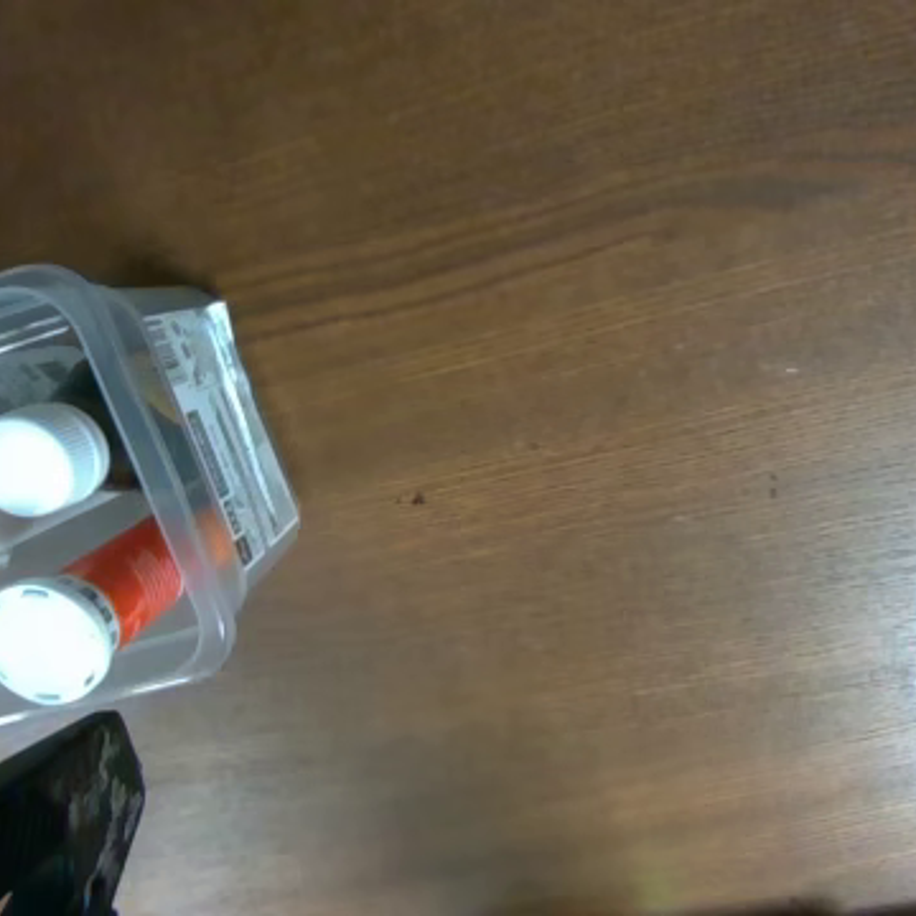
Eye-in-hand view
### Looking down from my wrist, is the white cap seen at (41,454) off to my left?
Yes

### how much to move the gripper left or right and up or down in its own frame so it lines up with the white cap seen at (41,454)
Move 0.134 m left and 0.021 m down.

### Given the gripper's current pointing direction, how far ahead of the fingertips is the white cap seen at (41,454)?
0.129 m from the fingertips.

